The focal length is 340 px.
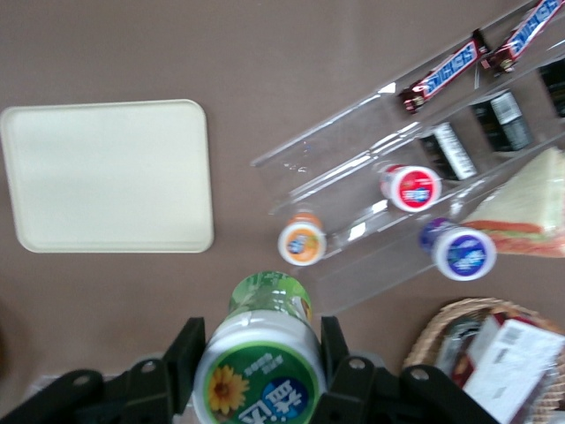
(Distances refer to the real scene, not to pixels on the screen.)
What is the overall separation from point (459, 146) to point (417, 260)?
23.4cm

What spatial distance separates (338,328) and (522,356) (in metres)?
0.478

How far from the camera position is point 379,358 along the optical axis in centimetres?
62.0

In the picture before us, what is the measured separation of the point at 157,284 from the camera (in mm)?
640

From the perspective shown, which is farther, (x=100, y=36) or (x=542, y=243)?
(x=100, y=36)

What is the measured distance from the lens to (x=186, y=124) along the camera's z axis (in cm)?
58.4

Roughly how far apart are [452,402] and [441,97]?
1.791 feet

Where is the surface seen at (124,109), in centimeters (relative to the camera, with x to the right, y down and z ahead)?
(-28.2, -17.9, 59.0)

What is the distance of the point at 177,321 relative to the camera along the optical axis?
2.126 ft

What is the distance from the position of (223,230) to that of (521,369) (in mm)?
498

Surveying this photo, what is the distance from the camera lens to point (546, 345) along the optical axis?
0.460 metres

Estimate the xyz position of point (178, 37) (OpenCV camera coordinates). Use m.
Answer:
(-0.179, -0.292, 0.562)

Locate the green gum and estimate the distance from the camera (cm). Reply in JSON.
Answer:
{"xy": [261, 359], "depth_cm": 12.6}

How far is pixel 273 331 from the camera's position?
12.8cm

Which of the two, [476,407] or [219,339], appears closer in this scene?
[476,407]

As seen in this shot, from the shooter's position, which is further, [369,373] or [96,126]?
[96,126]

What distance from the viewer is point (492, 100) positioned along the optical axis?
1.328 feet

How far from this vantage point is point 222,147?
0.587 meters
